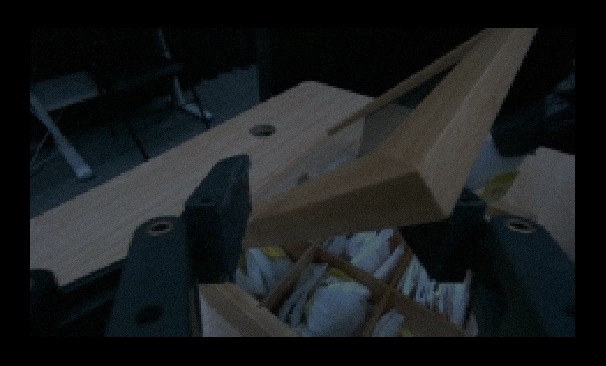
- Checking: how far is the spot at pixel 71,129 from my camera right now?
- 71.5 inches.
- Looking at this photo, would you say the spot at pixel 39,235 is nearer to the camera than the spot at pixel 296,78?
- Yes.
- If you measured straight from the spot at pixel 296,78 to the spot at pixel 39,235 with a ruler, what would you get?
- 45.9 inches.
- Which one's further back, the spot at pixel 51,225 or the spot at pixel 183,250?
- The spot at pixel 51,225.
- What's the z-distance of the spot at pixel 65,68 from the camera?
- 67.4 inches.
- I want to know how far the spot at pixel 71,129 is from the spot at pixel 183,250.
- 91.6 inches.
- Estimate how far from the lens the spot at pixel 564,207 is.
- 14.3 inches.
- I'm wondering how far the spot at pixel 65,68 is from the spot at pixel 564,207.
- 93.5 inches.
